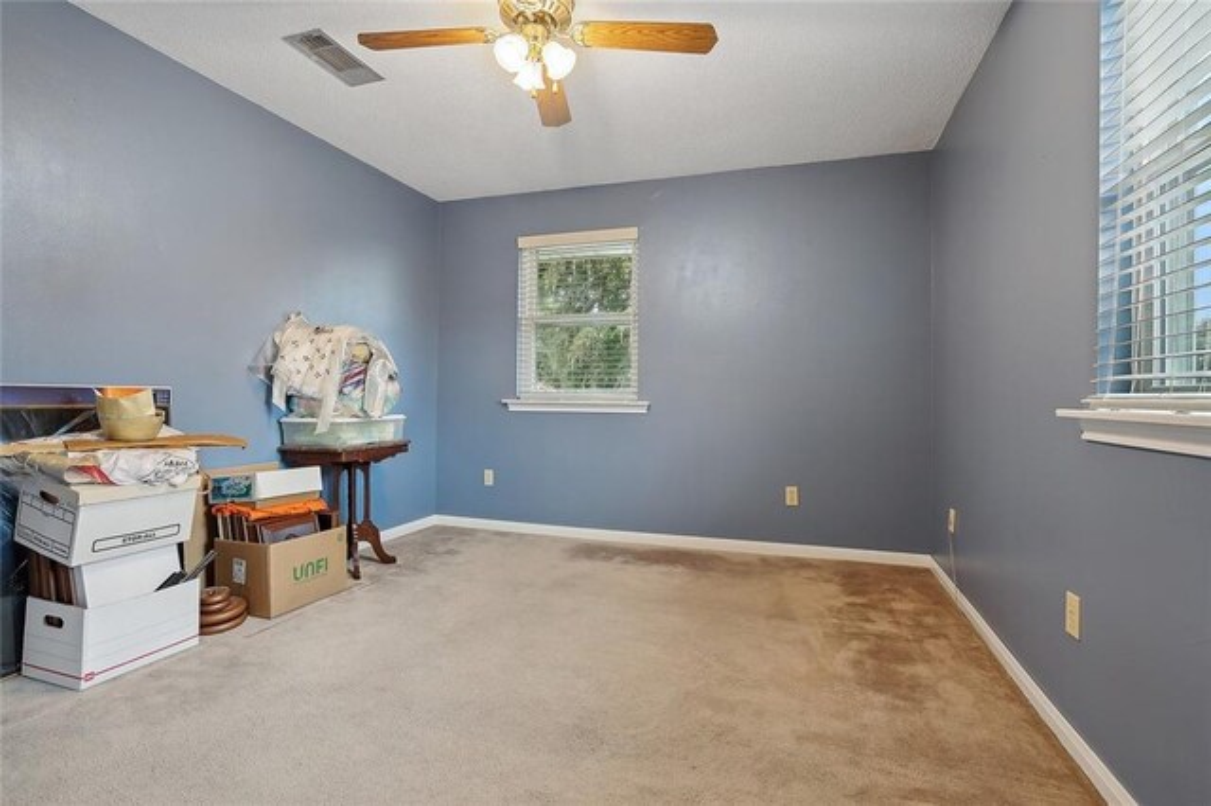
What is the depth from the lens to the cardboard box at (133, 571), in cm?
189.0
